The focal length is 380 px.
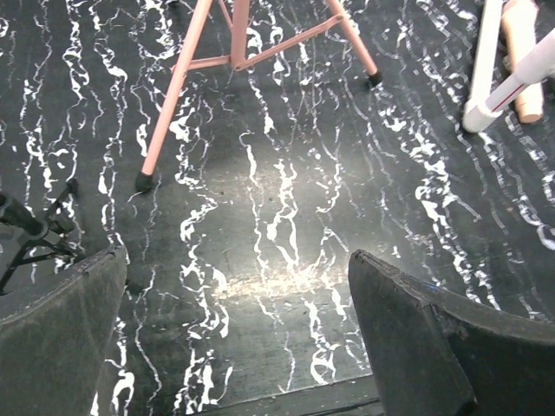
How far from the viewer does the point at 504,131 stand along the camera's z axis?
1.960 feet

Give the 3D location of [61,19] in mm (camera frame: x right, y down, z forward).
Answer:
(-343, -300, 562)

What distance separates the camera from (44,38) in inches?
21.37

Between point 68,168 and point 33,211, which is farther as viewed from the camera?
point 68,168

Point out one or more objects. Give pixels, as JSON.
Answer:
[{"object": "beige mic", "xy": [521, 61]}]

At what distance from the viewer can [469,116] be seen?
1.857ft

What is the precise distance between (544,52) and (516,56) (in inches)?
8.56

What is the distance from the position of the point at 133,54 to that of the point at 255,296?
0.409 meters

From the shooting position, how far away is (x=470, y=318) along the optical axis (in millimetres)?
83

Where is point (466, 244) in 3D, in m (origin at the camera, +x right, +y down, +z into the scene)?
(0.245, 0.048, 0.511)

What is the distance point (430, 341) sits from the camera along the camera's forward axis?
0.091m

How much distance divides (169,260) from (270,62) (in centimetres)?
34.4

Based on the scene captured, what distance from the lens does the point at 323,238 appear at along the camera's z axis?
48.3 centimetres

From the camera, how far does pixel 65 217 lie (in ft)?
1.176

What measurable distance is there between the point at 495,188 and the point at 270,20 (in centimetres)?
43.0

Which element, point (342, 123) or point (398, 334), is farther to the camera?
point (342, 123)

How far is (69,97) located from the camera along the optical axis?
1.667ft

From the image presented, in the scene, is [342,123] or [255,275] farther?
[342,123]
